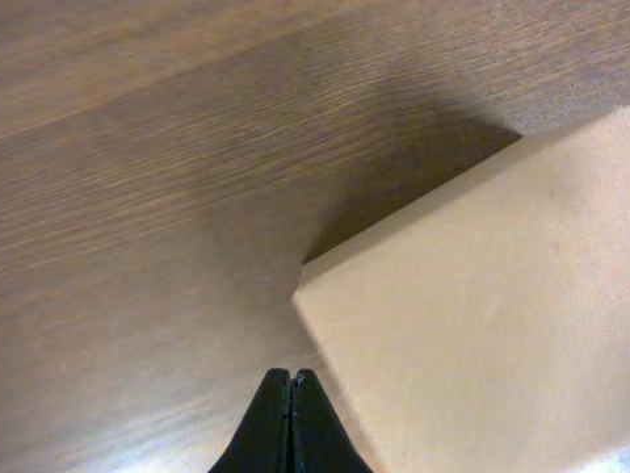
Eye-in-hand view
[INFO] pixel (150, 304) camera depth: 32.9 cm
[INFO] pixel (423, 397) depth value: 20.9 cm
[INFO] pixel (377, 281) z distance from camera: 22.0 cm
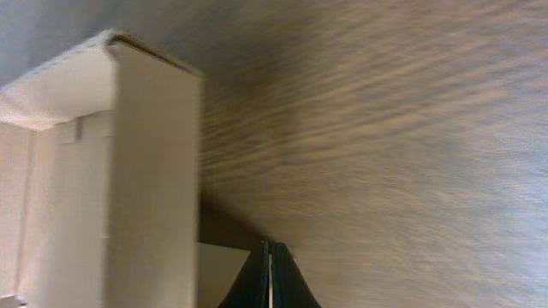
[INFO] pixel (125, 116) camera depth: 9.0 cm
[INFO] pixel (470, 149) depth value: 11.8 cm
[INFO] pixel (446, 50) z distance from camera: 11.1 cm
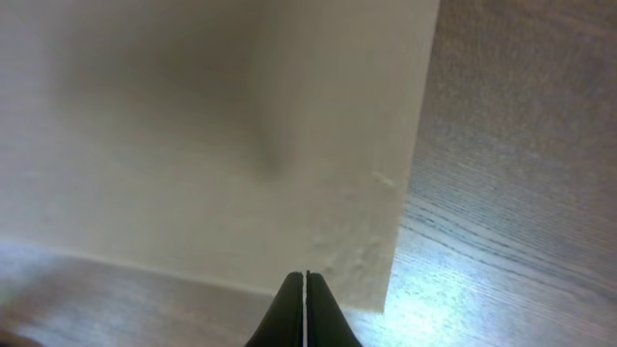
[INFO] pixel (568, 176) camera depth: 23.0 cm
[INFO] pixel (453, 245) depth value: 25.7 cm
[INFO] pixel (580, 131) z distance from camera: 22.0 cm
